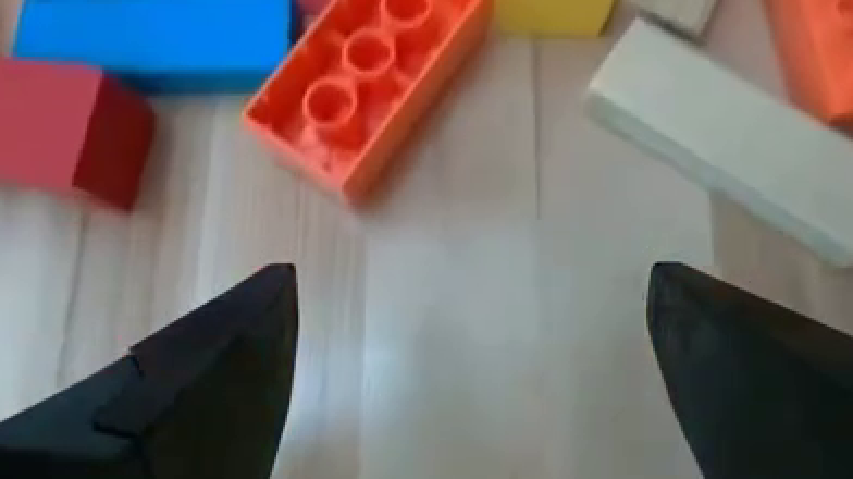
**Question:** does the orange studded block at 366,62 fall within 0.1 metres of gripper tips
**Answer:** yes

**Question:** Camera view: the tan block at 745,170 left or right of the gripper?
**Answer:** right

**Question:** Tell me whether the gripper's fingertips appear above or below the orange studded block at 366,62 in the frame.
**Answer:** below

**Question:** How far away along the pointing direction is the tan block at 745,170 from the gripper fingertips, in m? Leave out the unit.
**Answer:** 0.059

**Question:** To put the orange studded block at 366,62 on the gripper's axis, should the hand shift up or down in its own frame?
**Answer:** up

